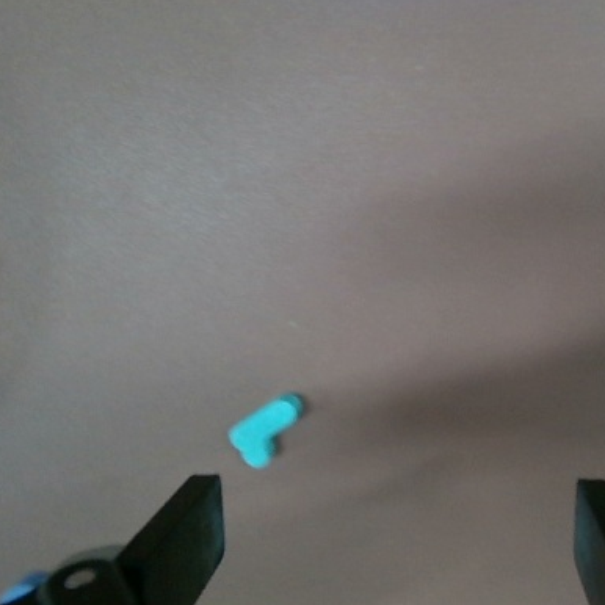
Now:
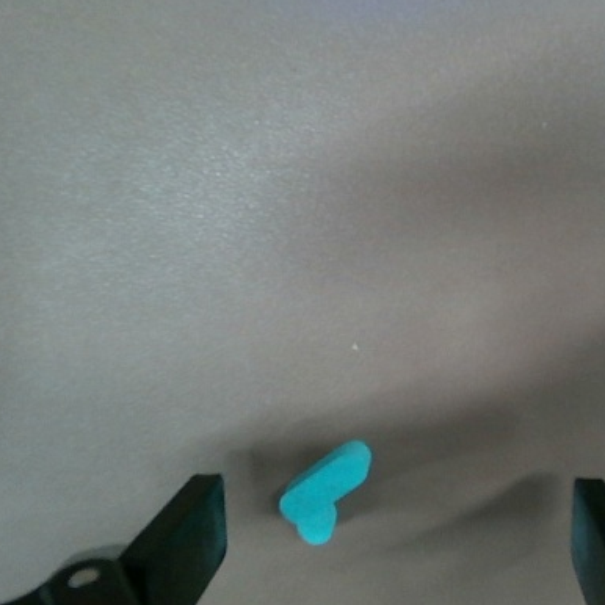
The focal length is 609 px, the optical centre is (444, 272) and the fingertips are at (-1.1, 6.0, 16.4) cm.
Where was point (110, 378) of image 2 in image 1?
[111, 336]
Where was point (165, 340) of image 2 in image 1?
[153, 311]
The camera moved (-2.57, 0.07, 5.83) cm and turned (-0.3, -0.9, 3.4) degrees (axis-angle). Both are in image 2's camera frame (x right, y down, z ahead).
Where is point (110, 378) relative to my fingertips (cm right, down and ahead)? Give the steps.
Match in image 1: (111, 336)
Lens distortion: small
Corrected for the turn = (111, 336) rotated by (0.3, 0.9, -3.4) degrees = (128, 351)
Parallax in y = 351 − 378 = -27 px
Pixels from centre = 351 − 272 = 79 px
Depth = (focal length × move down − pixels from centre × move ahead) ÷ parallax = (609 × 0.07 − 79 × 5.83) ÷ (-27) = (42.63 − 460.57) ÷ (-27) = -417.94 ÷ (-27) = 15.5 cm
Right of the camera = (x − centre x) × depth ÷ focal length = (110 − 444) × 15.5 ÷ 609 = -8.5 cm
Down from the camera = (y − centre y) × depth ÷ focal length = (378 − 272) × 15.5 ÷ 609 = 2.7 cm
From the fingertips = (right, down, depth) − fingertips = (-8.5, 2.7, 15.5) − (-1.1, 6.0, 16.4) = (-7.4, -3.3, -0.9) cm
Would closing now pinch that exact spot? no
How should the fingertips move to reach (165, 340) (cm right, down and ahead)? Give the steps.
Match in image 1: (153, 311)
Lens distortion: small
Corrected for the turn = (153, 311) rotated by (0.3, 0.9, -3.4) degrees = (167, 324)
Parallax in y = 324 − 340 = -16 px
Pixels from centre = 324 − 272 = 52 px
Depth = (focal length × move down − pixels from centre × move ahead) ÷ parallax = (609 × 0.07 − 52 × 5.83) ÷ (-16) = (42.63 − 303.16) ÷ (-16) = -260.53 ÷ (-16) = 16.3 cm
Right of the camera = (x − centre x) × depth ÷ focal length = (165 − 444) × 16.3 ÷ 609 = -7.5 cm
Down from the camera = (y − centre y) × depth ÷ focal length = (340 − 272) × 16.3 ÷ 609 = 1.8 cm
From the fingertips = (right, down, depth) − fingertips = (-7.5, 1.8, 16.3) − (-1.1, 6.0, 16.4) = (-6.4, -4.2, -0.1) cm
Would closing now pinch that exact spot? no
